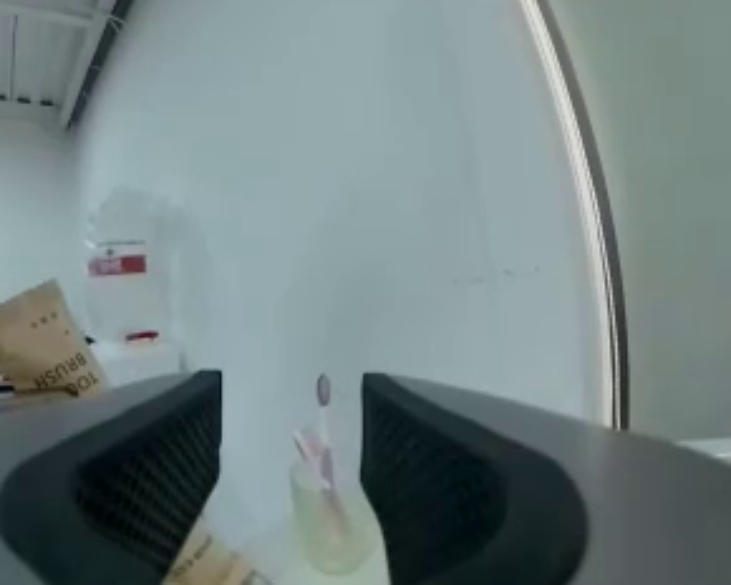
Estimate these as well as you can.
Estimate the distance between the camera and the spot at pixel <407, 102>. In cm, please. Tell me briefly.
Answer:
53.5 centimeters.
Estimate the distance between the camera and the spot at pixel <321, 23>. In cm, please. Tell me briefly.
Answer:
62.2 centimeters.
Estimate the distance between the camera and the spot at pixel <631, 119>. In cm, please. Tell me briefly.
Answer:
47.6 centimeters.
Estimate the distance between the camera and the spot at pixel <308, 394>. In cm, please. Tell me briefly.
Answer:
76.3 centimeters.
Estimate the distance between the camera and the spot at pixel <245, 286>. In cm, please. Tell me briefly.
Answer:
88.7 centimeters.
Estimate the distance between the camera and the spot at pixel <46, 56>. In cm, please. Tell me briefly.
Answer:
199.6 centimeters.
